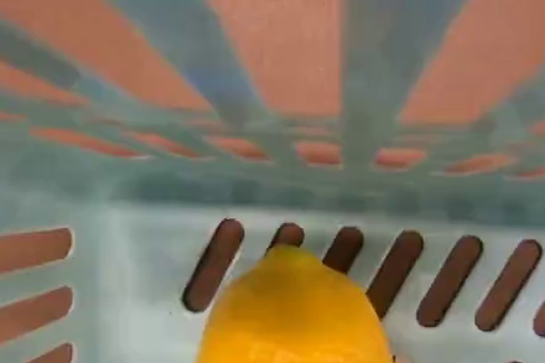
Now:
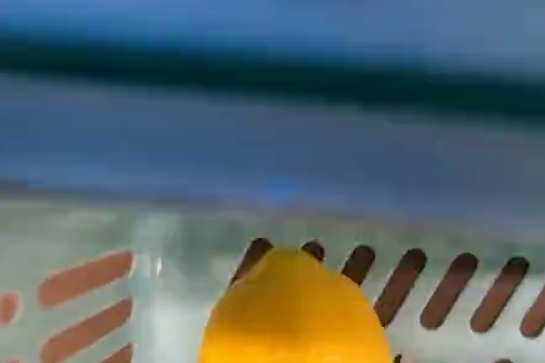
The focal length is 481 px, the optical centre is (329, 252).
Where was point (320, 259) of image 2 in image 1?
[299, 244]
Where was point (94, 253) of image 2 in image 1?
[17, 229]
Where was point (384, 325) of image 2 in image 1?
[381, 319]
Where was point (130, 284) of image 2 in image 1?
[72, 271]
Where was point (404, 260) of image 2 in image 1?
[397, 244]
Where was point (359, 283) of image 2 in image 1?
[346, 271]
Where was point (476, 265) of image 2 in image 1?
[481, 250]
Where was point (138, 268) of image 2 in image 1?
[82, 253]
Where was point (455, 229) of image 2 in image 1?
[456, 208]
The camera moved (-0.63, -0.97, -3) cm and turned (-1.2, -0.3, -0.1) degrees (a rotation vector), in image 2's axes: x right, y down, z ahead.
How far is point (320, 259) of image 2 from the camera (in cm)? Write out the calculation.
Match in image 1: (299, 244)
Lens distortion: small
Without the rotation = (299, 244) rotated by (1.2, 0.3, 0.1) degrees = (302, 234)
Parallax in y = 234 - 259 = -25 px
Pixels from centre = 234 - 252 = -18 px
Depth = (focal length * move down - pixels from centre * move ahead) / parallax = (481 * (-0.97) - (-18) * (-3)) / (-25) = (-466.57 - 54) / (-25) = -520.57 / (-25) = 20.8 cm
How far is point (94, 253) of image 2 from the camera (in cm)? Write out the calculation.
Match in image 1: (17, 229)
Lens distortion: small
Without the rotation = (17, 229) rotated by (1.2, 0.3, 0.1) degrees = (20, 218)
Parallax in x = 20 - 94 = -74 px
Pixels from centre = 20 - 329 = -309 px
Depth = (focal length * move right - pixels from centre * move ahead) / parallax = (481 * (-0.63) - (-309) * (-3)) / (-74) = (-303.03 - 927) / (-74) = -1230.03 / (-74) = 16.6 cm
